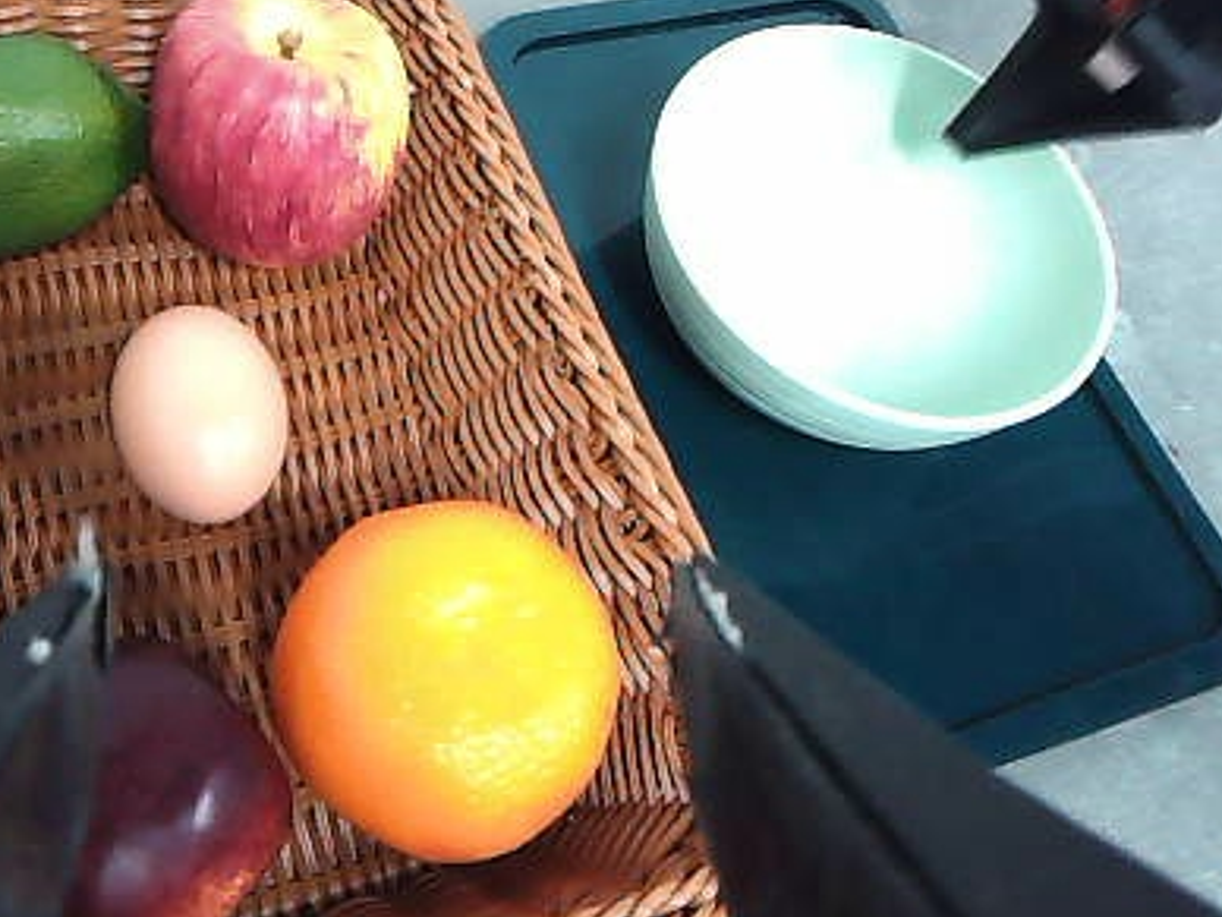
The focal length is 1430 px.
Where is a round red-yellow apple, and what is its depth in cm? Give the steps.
Position in the image: (278, 105)
Opposite edges: (152, 126), (407, 126)
Size in pixels = 407 − 152 = 255 px
Actual size ≈ 6.7 cm
Depth = focal length × actual size ÷ size in pixels = 1430 × 6.7 ÷ 255 = 37.6 cm
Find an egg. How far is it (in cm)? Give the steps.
Position in the image: (199, 408)
Opposite edges: (198, 307), (198, 521)
Size in pixels = 521 − 307 = 214 px
Actual size ≈ 5.4 cm
Depth = focal length × actual size ÷ size in pixels = 1430 × 5.4 ÷ 214 = 36.1 cm
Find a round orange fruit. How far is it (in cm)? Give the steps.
Position in the image: (445, 650)
Opposite edges: (324, 554), (571, 801)
Size in pixels = √((571 − 324)² + (801 − 554)²) = 349 px
Actual size ≈ 7.5 cm
Depth = focal length × actual size ÷ size in pixels = 1430 × 7.5 ÷ 349 = 30.7 cm
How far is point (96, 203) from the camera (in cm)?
38.4
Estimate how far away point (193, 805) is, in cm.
28.0
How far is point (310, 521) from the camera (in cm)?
37.9
